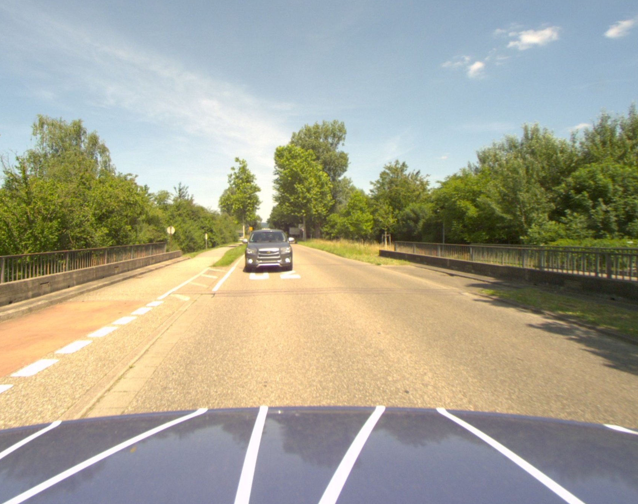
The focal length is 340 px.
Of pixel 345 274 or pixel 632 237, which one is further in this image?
pixel 632 237

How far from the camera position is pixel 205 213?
133 feet

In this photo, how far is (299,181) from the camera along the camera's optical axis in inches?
2024

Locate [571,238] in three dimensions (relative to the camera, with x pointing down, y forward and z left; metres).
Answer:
(-0.88, 23.40, -14.72)

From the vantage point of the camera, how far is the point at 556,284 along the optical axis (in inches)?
371

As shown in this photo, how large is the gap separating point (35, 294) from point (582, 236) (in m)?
27.6

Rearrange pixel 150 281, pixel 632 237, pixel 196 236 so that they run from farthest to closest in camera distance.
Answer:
1. pixel 196 236
2. pixel 632 237
3. pixel 150 281

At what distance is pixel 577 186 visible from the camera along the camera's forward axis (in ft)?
82.1

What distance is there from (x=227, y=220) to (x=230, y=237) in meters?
9.34

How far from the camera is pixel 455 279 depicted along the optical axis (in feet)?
41.5

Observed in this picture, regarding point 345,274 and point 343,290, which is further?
point 345,274

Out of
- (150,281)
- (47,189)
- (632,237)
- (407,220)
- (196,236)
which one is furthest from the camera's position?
(407,220)

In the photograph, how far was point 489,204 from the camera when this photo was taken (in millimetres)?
26738

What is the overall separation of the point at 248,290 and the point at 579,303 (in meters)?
7.65

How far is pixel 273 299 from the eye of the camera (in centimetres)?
831

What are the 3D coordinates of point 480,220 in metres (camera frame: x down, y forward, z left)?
(-2.66, 30.33, -12.61)

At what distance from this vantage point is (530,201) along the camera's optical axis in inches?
994

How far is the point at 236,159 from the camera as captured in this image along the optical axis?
4104 cm

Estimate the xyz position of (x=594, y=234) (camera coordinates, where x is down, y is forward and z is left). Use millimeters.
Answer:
(-1127, 23521, -16032)

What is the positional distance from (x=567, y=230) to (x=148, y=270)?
962 inches

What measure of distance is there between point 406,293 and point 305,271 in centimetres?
496

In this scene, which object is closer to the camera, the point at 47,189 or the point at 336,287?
the point at 336,287

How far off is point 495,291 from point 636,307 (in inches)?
116
